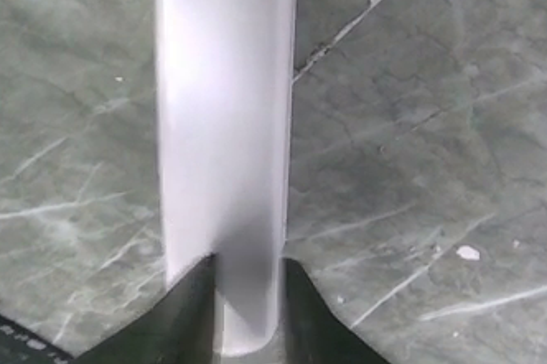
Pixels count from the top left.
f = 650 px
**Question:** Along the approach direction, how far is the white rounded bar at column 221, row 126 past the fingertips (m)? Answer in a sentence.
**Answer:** The remaining forward travel before the fingers are even with the white rounded bar at column 221, row 126 is 0.014 meters.

